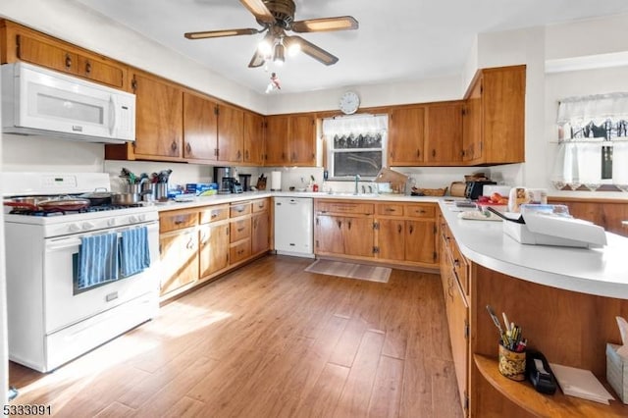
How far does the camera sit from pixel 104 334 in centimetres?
216

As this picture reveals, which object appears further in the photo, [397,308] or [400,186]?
[400,186]

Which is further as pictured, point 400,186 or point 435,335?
point 400,186

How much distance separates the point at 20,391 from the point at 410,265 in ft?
11.7

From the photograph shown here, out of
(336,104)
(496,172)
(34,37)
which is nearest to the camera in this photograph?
(34,37)

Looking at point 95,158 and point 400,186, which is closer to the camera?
point 95,158

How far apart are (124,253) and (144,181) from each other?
40.6 inches

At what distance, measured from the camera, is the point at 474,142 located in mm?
3324

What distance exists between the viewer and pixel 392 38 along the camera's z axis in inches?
118

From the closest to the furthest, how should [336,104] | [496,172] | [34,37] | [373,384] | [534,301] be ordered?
[534,301] → [373,384] → [34,37] → [496,172] → [336,104]

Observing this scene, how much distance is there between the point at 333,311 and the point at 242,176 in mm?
2772

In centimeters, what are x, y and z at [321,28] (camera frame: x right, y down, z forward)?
(5, -123, 215)

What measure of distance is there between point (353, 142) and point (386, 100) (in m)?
0.80

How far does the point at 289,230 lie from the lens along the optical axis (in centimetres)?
449

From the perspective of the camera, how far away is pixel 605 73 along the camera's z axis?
302 centimetres

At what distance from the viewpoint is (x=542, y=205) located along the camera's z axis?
1.51 metres

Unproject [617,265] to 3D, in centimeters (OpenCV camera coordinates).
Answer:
(91, 17, 95)

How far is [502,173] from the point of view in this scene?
3561 millimetres

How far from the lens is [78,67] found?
7.81ft

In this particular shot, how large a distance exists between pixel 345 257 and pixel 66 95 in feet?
10.8

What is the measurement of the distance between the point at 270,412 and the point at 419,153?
352cm

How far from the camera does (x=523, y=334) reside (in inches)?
47.7

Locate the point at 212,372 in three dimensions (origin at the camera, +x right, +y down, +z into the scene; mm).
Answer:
(-610, 982, 1896)
